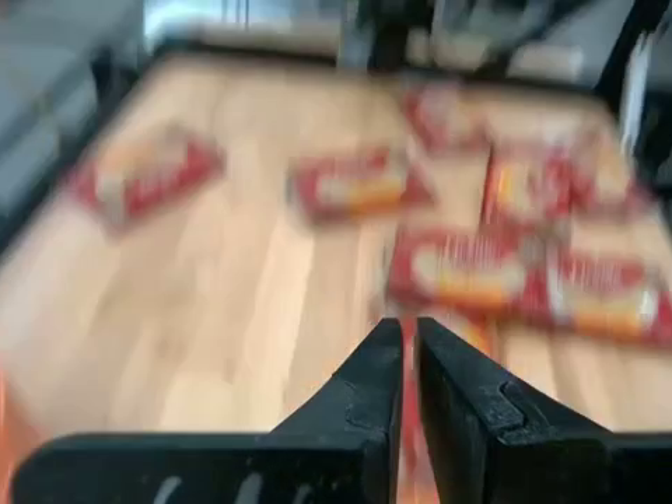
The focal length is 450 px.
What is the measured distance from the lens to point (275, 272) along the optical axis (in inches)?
17.51

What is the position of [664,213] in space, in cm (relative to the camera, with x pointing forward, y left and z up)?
(50.9, -39.2, 4.6)

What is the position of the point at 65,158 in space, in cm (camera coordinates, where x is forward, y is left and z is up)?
(52.6, 30.0, 10.4)

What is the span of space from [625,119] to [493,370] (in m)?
0.702

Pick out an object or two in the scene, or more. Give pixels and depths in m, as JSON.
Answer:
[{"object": "bags", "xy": [464, 266], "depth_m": 0.428}]

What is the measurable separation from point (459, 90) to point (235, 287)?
1.469 ft

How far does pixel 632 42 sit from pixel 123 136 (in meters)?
0.718

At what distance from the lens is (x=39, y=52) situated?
84.09 inches

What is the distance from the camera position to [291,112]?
2.004 feet

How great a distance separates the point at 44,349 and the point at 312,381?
22.3 cm

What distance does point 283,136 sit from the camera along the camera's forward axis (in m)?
0.578

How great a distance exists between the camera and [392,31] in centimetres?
69.0

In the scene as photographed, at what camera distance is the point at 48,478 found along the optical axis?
0.127 ft

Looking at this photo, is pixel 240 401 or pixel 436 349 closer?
pixel 436 349

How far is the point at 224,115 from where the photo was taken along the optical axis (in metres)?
0.601

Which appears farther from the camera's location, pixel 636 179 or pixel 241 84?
pixel 241 84

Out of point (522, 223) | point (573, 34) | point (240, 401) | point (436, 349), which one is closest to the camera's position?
point (436, 349)

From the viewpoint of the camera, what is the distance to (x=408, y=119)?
1.996 ft
